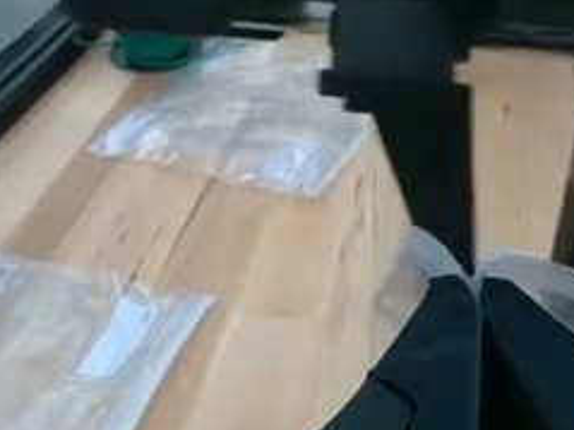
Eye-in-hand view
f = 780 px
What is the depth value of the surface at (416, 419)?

Depth: 0.066 m.

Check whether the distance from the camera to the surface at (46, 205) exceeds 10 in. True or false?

true

